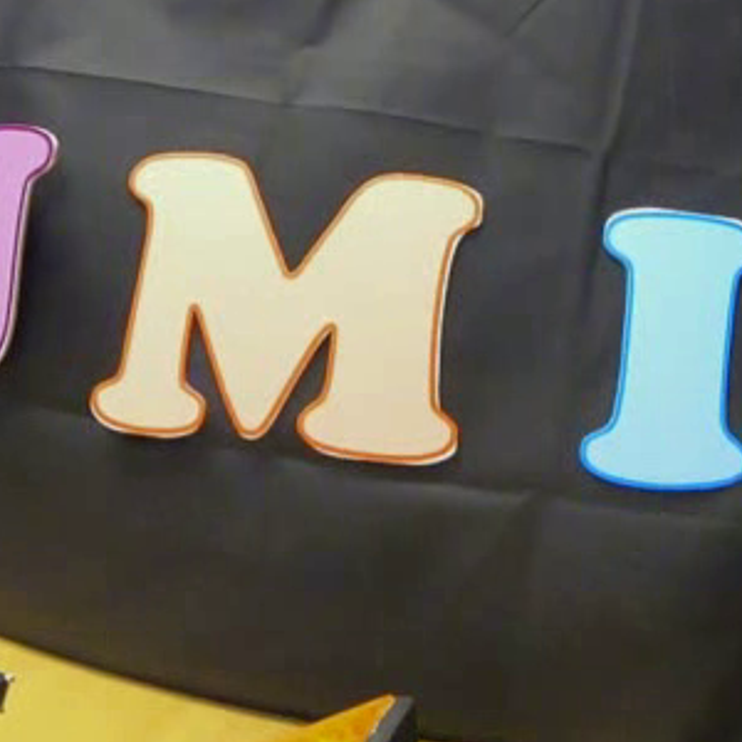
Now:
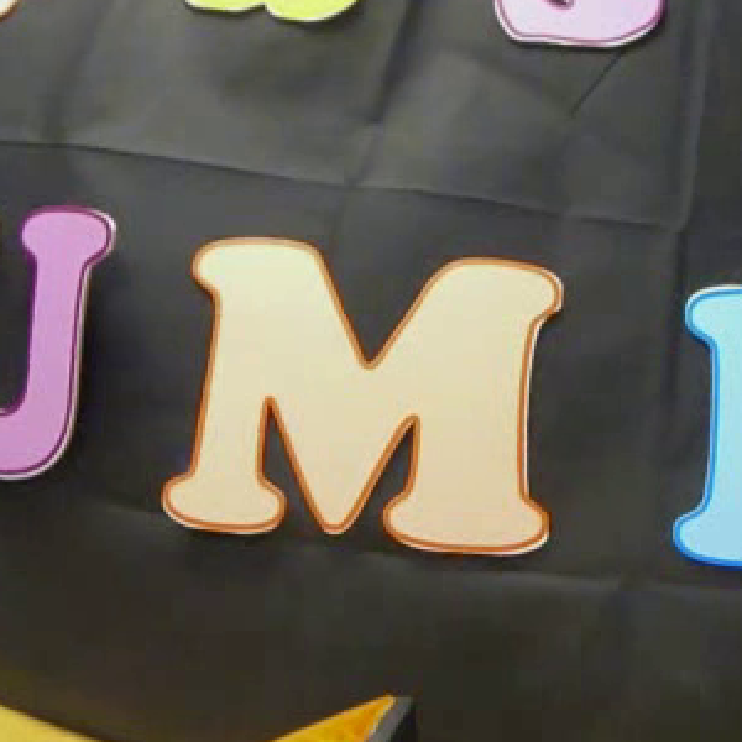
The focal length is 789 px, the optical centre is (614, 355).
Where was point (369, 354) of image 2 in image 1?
[292, 264]
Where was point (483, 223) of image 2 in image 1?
[410, 141]
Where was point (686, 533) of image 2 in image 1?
[593, 450]
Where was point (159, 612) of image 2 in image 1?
[87, 518]
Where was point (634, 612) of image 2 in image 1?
[541, 528]
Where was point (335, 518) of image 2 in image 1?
[251, 423]
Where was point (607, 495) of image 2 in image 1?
[517, 410]
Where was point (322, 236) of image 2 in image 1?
[254, 151]
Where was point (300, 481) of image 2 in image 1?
[220, 386]
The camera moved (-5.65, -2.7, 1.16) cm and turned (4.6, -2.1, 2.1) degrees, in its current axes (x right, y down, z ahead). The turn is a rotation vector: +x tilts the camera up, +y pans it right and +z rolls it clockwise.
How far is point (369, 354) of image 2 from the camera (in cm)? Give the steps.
Same point in image 1: (292, 264)
Lens distortion: too large to triangulate
Estimated depth: about 70.5 cm
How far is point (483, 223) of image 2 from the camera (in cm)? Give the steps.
Same point in image 1: (410, 141)
Lens distortion: too large to triangulate
Estimated depth: about 74.7 cm
